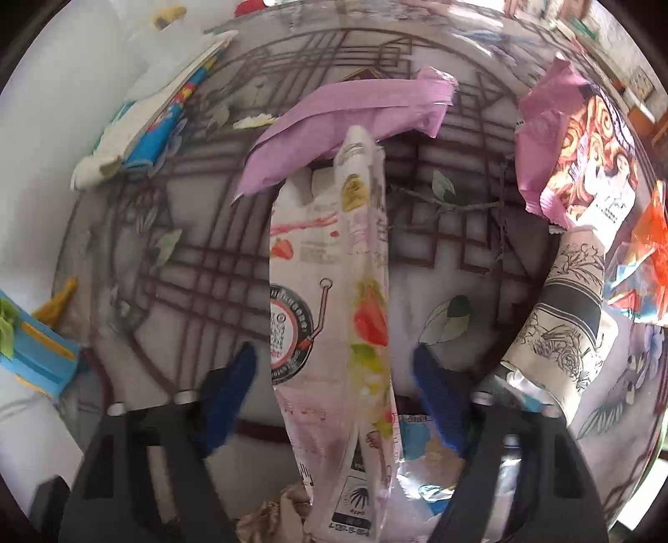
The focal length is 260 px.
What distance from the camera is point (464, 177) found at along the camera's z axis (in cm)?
12.5

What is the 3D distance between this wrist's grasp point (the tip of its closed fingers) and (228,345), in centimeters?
6.1

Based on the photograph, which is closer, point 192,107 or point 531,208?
point 531,208

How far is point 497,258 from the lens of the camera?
0.114m

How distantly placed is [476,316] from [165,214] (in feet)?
0.723

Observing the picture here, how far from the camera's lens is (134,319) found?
154mm

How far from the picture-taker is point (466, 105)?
0.440 ft

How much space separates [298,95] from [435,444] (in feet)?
0.812

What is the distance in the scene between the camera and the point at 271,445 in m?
0.117

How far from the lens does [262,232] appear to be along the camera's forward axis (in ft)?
0.466

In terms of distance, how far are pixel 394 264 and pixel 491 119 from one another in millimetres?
133

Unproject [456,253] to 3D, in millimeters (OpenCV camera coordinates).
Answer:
(61, -15, 118)

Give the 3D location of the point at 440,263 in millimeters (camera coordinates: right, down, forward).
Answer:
(52, -10, 119)

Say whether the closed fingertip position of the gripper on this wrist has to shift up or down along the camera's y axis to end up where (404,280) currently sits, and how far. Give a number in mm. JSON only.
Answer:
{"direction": "up", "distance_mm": 37}

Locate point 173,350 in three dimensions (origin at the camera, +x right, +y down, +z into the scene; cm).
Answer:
(-10.6, 4.4, 14.1)

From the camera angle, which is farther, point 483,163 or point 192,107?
point 192,107

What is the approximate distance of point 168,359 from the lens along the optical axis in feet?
0.460

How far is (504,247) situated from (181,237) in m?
0.202

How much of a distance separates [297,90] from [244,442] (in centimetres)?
25.4

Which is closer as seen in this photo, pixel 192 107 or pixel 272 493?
pixel 272 493

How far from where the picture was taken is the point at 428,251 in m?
0.122

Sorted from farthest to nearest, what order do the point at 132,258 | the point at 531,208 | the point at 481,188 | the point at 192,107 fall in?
the point at 192,107
the point at 132,258
the point at 481,188
the point at 531,208

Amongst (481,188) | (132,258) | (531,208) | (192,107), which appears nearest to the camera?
(531,208)

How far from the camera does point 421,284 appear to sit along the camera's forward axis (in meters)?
0.119

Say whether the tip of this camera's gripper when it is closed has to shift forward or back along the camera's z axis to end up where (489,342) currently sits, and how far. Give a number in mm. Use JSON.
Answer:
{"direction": "back", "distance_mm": 22}

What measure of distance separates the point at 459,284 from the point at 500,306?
0.083 feet

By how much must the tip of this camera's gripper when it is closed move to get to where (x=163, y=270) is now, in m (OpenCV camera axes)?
(-0.123, -0.045, 0.025)
